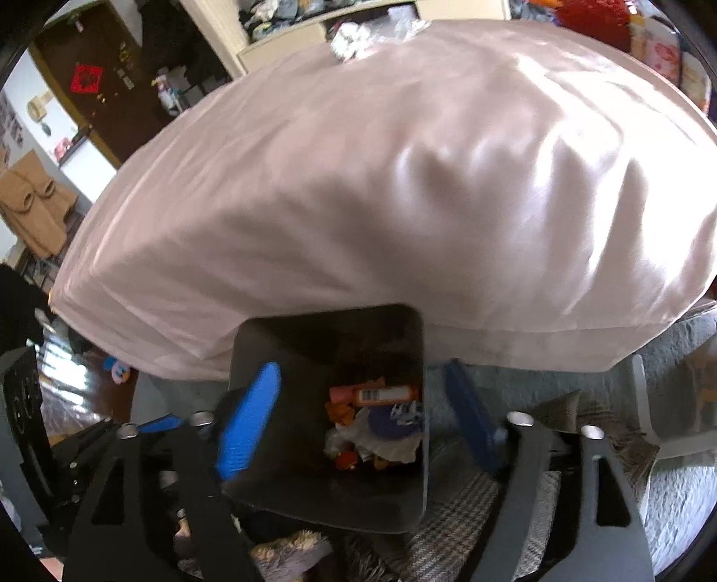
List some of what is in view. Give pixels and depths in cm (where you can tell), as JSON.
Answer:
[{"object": "bin", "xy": [313, 492]}, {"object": "orange tube", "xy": [385, 394], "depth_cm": 38.6}]

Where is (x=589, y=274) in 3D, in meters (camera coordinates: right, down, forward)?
(0.146, -0.013, 0.128)

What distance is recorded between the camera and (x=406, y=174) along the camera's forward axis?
0.100 m

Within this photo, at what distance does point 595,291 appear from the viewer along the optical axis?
138 mm

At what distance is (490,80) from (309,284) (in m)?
0.180

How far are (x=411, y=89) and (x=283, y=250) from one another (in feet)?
0.397

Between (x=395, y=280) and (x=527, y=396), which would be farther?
(x=527, y=396)

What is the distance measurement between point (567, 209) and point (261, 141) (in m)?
0.173

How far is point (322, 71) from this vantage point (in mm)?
206

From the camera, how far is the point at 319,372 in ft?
1.363

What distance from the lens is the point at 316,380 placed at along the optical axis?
1.344ft

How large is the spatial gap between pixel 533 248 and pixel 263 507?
29.0cm

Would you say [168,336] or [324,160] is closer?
[324,160]

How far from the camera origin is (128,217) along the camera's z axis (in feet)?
0.630

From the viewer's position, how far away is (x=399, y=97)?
0.121 metres

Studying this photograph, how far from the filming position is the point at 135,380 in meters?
0.631

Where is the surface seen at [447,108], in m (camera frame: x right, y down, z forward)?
(0.042, -0.087, 0.103)

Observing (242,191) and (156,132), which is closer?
(242,191)
